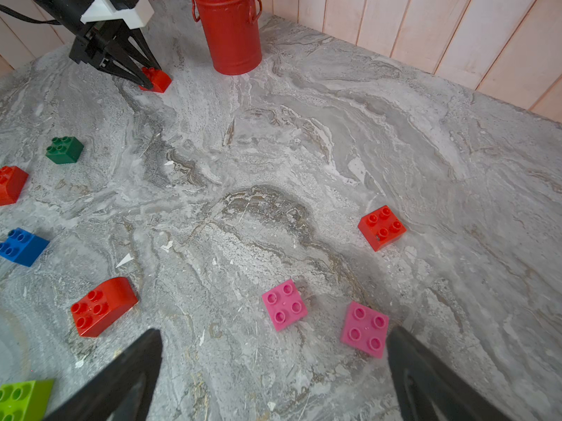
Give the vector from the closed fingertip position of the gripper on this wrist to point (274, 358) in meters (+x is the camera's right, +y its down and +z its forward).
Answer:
(-0.005, 0.075, 0.119)

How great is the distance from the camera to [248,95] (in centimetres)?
39.3

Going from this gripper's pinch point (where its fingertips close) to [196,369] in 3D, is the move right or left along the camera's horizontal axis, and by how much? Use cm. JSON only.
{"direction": "left", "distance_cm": 7.6}

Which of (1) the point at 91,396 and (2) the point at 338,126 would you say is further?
(2) the point at 338,126

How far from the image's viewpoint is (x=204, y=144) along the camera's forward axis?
349mm

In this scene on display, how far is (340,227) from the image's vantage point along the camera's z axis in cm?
26.9

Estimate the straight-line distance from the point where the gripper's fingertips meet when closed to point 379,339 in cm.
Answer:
13.6

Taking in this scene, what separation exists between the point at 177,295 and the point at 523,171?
41.7 centimetres

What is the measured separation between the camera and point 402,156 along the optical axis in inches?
12.14

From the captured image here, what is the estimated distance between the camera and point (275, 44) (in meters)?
0.461

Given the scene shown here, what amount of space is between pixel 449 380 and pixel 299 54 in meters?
0.485

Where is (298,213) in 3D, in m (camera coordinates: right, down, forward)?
(0.020, 0.003, 0.282)

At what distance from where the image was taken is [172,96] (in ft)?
1.345

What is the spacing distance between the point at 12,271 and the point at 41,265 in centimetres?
3.7

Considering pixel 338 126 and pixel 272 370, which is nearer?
pixel 272 370

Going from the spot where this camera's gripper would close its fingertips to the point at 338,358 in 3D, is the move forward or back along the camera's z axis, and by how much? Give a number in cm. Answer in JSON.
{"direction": "forward", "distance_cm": 11.5}

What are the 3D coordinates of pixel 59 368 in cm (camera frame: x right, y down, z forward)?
(-21.4, 14.3, 22.4)

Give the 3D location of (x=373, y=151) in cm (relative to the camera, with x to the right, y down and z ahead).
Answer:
(12.3, -7.4, 31.6)

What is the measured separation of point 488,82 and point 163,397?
1.753 ft

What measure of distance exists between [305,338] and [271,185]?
169mm

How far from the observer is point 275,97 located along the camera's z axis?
38.5cm

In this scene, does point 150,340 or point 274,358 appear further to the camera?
point 274,358

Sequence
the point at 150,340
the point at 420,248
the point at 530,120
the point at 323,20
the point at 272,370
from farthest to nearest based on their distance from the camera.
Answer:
the point at 323,20 → the point at 530,120 → the point at 420,248 → the point at 272,370 → the point at 150,340

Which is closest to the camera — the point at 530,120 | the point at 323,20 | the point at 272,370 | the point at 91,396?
the point at 91,396

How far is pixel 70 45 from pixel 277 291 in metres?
0.729

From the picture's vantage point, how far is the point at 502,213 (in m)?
0.261

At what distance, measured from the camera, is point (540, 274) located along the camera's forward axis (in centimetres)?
22.9
